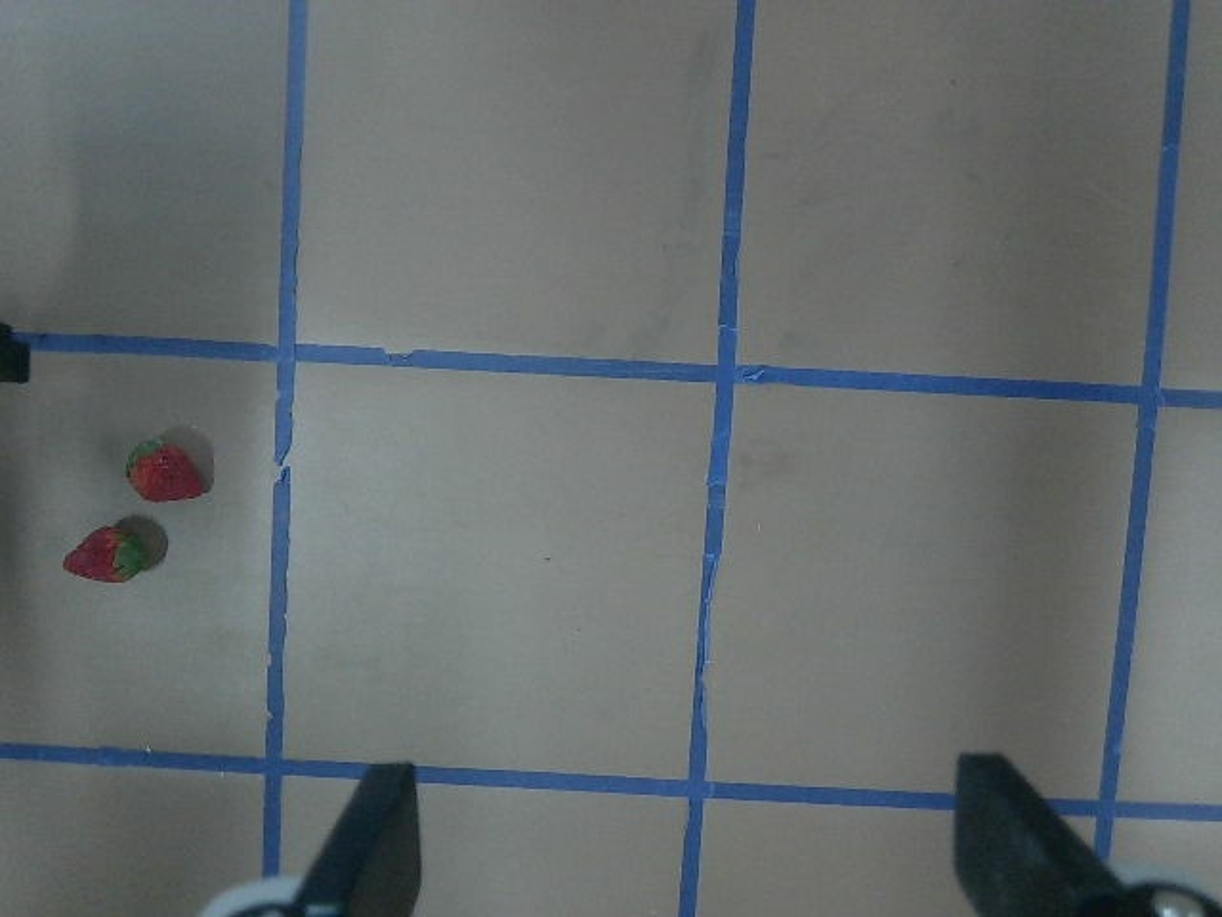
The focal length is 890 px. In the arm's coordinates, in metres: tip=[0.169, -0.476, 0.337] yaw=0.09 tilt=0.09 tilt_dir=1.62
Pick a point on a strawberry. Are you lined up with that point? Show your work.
Strawberry: pixel (163, 476)
Spot straight below the gripper: (640, 559)
Offset right in the image ≈ -0.253 m
Offset up in the image ≈ 0.052 m
Image right, in the arm's axes = (cos(yaw), sin(yaw)) = (cos(0.09), sin(0.09)) = (0.996, 0.090)
Image up, in the arm's axes = (-sin(yaw), cos(yaw)) = (-0.090, 0.996)
Move = offset right × image right + offset up × image up = -0.253 × (0.996, 0.090) + 0.052 × (-0.090, 0.996) = (-0.257, 0.029) m
Goal = tip + move = (0.169, -0.476) + (-0.257, 0.029) = (-0.088, -0.447) m
Length of the move = √((-0.257)² + 0.029²) = 0.259 m
Lined up (within 0.02 m)? 0.259 ≥ 0.02, so no
